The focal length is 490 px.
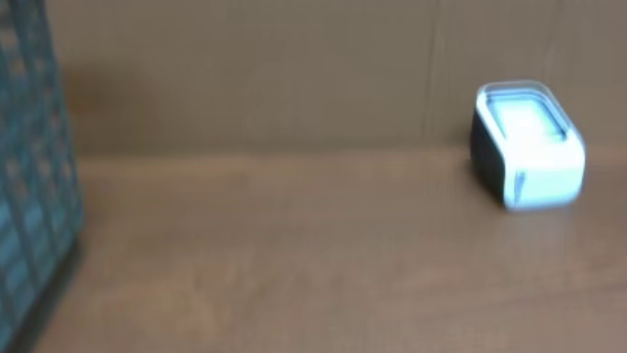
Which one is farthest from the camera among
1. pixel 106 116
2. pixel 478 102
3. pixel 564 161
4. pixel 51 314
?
pixel 106 116

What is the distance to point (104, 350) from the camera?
0.358 metres

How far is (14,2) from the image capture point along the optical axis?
324 millimetres

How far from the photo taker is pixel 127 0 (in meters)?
0.560

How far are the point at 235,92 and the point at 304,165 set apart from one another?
12.4cm

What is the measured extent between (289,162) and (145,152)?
0.192 metres

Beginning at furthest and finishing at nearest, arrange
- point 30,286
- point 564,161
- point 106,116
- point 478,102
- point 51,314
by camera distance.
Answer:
point 106,116 → point 478,102 → point 564,161 → point 51,314 → point 30,286

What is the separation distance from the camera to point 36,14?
359 mm

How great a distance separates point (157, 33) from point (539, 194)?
457mm

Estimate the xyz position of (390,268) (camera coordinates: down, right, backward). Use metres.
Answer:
(0.082, 0.069, -0.432)

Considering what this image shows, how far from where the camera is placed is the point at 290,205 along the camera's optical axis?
0.530 m

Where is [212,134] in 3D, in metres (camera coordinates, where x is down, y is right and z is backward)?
(-0.053, -0.129, -0.636)

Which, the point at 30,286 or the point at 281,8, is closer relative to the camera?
the point at 30,286

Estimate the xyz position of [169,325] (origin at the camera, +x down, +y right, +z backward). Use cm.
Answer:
(11.7, -11.4, -37.9)

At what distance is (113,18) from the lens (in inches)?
22.38

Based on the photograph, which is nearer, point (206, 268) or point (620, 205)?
point (206, 268)

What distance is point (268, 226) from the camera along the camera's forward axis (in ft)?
1.629

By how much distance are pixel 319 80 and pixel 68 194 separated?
1.040 feet

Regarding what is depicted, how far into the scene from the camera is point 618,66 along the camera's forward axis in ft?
1.993

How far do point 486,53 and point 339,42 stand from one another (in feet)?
0.587

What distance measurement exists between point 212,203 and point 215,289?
5.63 inches

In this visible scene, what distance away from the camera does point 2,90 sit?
31.0 centimetres

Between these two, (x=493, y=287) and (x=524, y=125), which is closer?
(x=493, y=287)
